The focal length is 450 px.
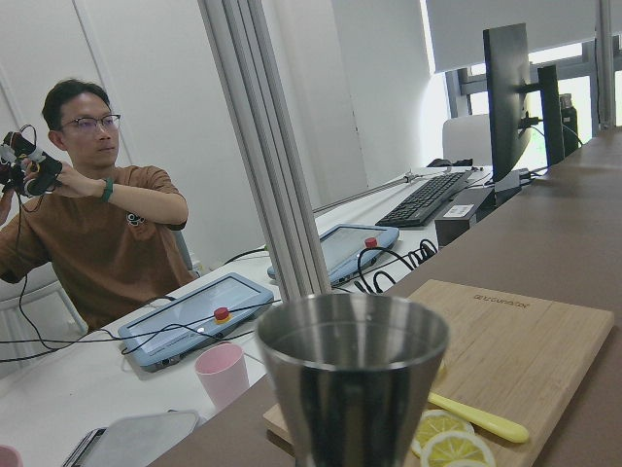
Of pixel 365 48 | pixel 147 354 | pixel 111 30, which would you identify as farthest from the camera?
pixel 365 48

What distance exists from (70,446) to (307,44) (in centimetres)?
223.9

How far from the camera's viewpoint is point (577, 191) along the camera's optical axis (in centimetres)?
91.5

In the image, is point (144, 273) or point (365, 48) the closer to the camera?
point (144, 273)

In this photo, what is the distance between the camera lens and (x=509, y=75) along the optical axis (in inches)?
40.74

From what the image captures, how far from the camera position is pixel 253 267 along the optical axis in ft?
4.000

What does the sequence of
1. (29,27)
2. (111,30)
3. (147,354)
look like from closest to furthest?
(147,354), (29,27), (111,30)

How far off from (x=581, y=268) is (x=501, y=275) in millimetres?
107

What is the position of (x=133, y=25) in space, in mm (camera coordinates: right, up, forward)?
(-899, 1062, 2279)

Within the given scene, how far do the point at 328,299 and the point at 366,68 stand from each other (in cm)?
241.5

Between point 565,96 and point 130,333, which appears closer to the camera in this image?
point 130,333

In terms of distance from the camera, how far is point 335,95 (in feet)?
8.052

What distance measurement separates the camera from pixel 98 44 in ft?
7.125

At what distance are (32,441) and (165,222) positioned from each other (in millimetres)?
708

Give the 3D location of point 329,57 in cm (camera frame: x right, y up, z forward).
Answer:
(9.7, 94.0, 238.6)

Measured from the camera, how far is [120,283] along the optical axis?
1.379m

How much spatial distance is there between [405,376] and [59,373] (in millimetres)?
949

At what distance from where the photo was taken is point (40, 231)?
4.218 feet

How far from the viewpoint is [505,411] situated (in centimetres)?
40.6

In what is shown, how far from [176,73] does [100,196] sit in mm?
1530

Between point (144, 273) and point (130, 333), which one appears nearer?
point (130, 333)

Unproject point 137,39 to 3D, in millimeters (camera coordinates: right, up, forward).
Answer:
(-885, 1000, 2296)

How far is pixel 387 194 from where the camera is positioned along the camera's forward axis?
155.9 centimetres
